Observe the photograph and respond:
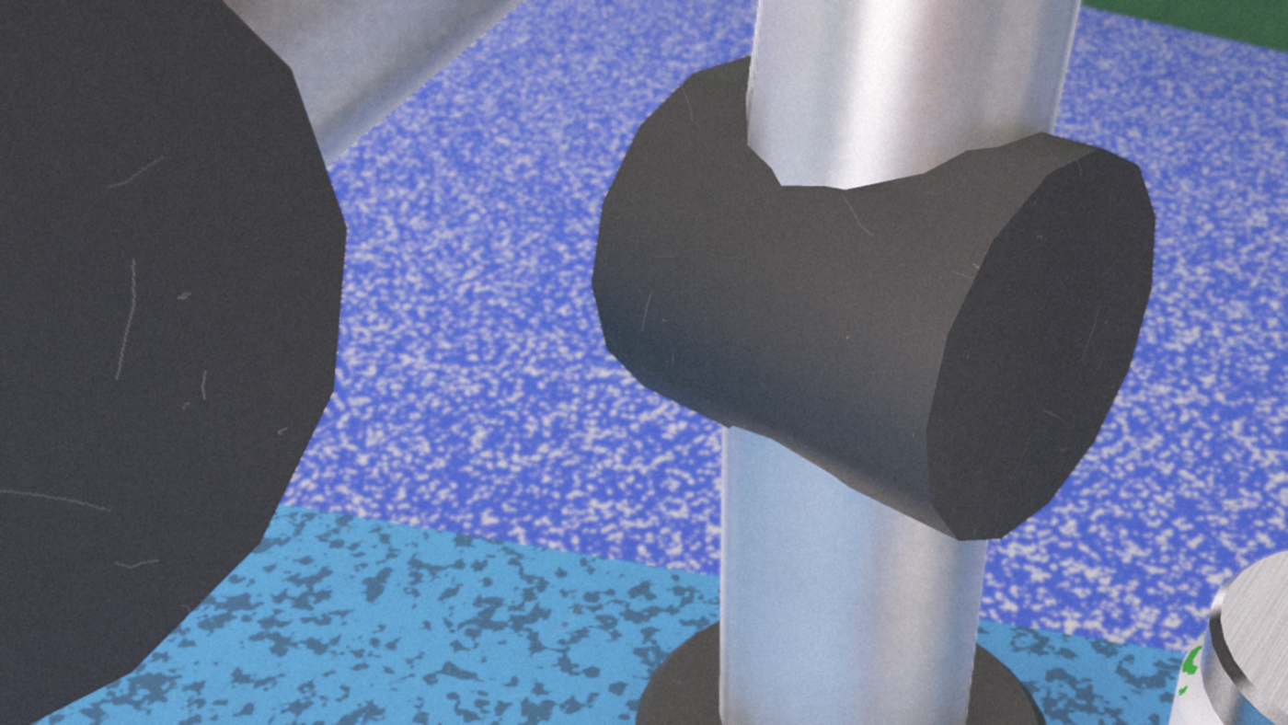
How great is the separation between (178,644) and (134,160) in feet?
1.320

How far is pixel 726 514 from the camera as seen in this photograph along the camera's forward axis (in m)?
0.383

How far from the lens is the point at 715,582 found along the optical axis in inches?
21.24

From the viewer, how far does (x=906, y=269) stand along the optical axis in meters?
0.297

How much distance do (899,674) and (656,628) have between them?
159mm

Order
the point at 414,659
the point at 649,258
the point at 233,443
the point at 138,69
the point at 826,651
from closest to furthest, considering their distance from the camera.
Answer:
the point at 138,69 < the point at 233,443 < the point at 649,258 < the point at 826,651 < the point at 414,659

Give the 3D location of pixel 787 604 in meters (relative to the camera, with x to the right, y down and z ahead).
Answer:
(0.037, 0.062, 0.367)

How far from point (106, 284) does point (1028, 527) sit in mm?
1740

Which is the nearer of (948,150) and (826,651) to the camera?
(948,150)

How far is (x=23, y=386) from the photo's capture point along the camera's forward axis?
0.148 m

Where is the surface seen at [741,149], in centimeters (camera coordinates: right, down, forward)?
(2.3, -5.0, 33.2)

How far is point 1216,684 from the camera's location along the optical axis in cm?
29.1

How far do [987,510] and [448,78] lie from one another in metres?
3.261

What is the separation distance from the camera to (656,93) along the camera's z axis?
131.08 inches

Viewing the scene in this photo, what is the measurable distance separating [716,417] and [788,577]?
4.5 centimetres

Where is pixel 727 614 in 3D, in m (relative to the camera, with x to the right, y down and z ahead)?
(0.023, 0.070, 0.395)

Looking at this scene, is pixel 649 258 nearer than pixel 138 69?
No

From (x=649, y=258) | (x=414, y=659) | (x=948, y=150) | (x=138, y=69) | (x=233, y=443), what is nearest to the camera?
(x=138, y=69)

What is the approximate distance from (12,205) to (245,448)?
42 millimetres

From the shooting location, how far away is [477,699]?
19.11 inches

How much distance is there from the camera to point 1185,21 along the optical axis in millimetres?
3695

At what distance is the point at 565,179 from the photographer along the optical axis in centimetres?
286.0
